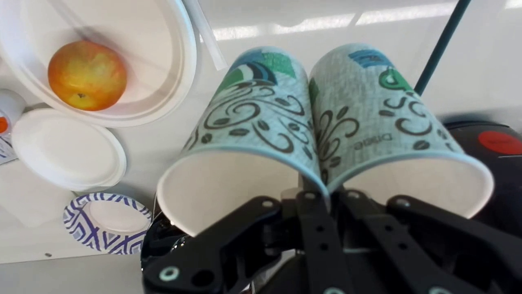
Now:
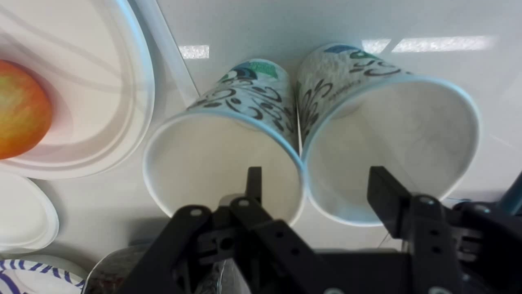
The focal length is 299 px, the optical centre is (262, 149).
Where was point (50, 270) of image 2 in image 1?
[122, 199]
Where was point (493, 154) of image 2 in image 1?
[437, 91]
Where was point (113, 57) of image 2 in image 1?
[169, 36]
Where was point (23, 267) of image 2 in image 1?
[102, 198]
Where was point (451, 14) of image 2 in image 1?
out of view
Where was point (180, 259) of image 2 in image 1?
on the gripper
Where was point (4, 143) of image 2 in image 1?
[104, 97]
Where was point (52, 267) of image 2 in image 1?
[123, 197]
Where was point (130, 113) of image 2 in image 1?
[180, 75]
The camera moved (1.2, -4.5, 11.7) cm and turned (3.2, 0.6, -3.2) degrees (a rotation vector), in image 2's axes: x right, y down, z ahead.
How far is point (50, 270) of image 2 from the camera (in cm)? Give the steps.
In image 1: (122, 199)
Lens distortion: small
Without the rotation = (122, 199) rotated by (-3.2, -0.6, 3.2) degrees = (114, 208)
Disparity in x = 114 - 50 = 64 px
Pixels from centre = 114 - 262 = -148 px
Depth = (focal length * move right - pixels from centre * move ahead) / disparity = (299 * 1.2 - (-148) * 11.7) / 64 = (358.8 - (-1731.6)) / 64 = 2090.4 / 64 = 32.7 cm
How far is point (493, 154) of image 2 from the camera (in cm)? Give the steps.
In image 1: (437, 91)
Lens distortion: small
Without the rotation = (437, 91) rotated by (-3.2, -0.6, 3.2) degrees = (434, 118)
Disparity in x = 434 - 493 = -59 px
Pixels from centre = 434 - 262 = 172 px
Depth = (focal length * move right - pixels from centre * move ahead) / disparity = (299 * 1.2 - 172 * 11.7) / (-59) = (358.8 - 2012.4) / (-59) = -1653.6 / (-59) = 28.0 cm
